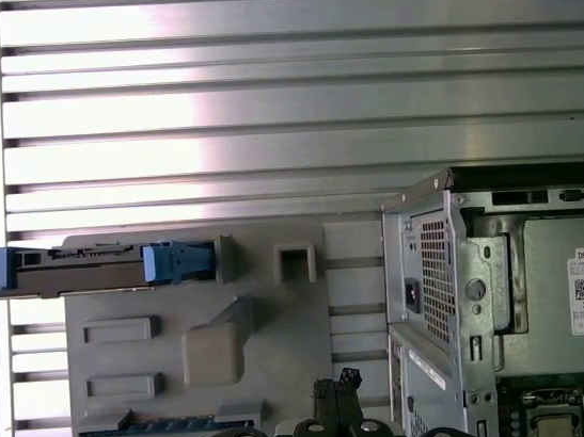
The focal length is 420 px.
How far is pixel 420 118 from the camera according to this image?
364 millimetres

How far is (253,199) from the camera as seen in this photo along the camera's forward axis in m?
0.364

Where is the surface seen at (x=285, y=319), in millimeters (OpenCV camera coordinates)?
(-5, 84, 350)

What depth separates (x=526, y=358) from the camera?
0.197m

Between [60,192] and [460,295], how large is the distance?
332mm

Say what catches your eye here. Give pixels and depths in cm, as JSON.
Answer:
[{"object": "disk", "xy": [87, 269], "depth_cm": 20.6}]

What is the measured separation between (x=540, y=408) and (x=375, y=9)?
36.3 cm

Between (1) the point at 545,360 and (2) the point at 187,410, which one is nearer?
(1) the point at 545,360

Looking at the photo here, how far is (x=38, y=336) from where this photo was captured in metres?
0.358

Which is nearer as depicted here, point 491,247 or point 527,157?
point 491,247

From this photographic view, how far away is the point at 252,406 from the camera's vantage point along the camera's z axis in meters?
0.335

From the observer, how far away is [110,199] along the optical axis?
0.365 meters

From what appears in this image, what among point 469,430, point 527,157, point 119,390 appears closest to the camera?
point 469,430

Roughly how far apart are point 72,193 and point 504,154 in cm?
37.3

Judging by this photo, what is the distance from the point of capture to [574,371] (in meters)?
0.196

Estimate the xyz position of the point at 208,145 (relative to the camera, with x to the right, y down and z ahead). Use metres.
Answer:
(-0.071, -0.062, 0.366)

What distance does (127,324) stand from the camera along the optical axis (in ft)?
1.119

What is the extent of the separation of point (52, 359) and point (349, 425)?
0.328 m
